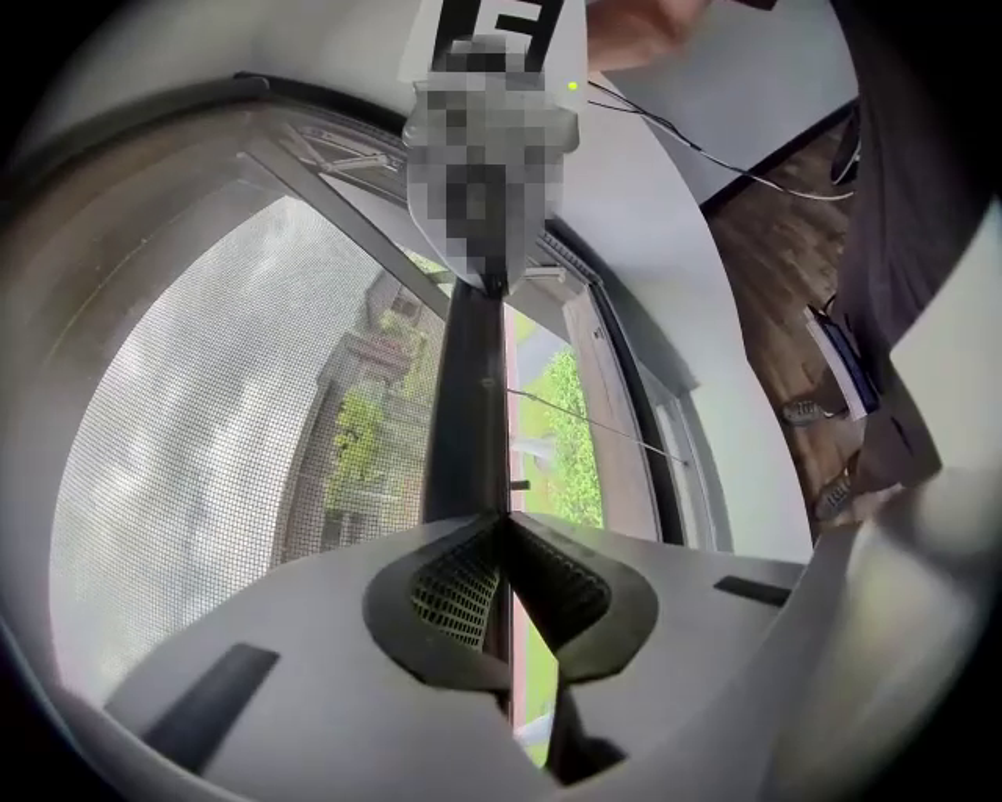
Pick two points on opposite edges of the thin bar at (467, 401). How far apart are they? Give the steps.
Actual size ≈ 3.7 cm
Endpoints: (434, 401), (506, 401)
Apparent size = 506 - 434 = 72 px
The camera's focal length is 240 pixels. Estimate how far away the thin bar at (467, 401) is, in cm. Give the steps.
Depth = focal length * actual size / apparent size = 240 * 3.7 / 72 = 12.3 cm
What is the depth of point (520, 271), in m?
0.148
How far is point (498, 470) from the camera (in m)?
0.113
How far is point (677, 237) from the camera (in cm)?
38.4
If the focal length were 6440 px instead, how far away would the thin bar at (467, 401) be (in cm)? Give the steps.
Depth = focal length * actual size / apparent size = 6440 * 3.7 / 72 = 330.9 cm
